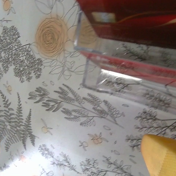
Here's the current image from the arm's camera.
how much the gripper must go left-right, up-down and front-back for touching the thin red credit cards seen at (140, 18) in centimetres?

You'd move 2.9 centimeters to the right, 7.3 centimeters up and 0.4 centimeters back.

